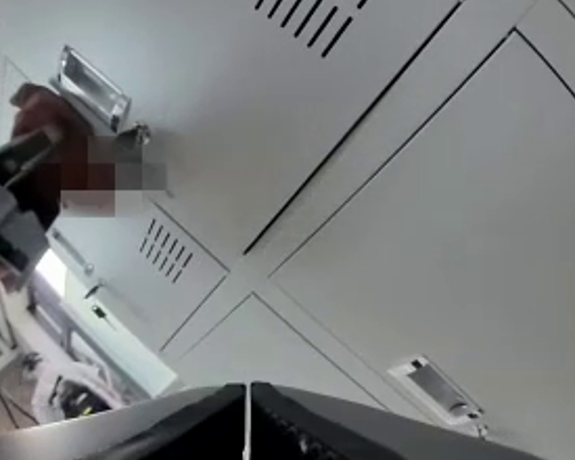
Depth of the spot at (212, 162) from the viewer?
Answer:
25.1 centimeters
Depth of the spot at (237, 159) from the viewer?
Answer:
24.2 centimeters
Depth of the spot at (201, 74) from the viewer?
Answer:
21.7 centimeters
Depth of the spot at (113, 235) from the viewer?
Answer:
35.8 centimeters
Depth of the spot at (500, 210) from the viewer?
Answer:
18.8 centimeters
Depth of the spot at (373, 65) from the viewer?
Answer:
17.8 centimeters
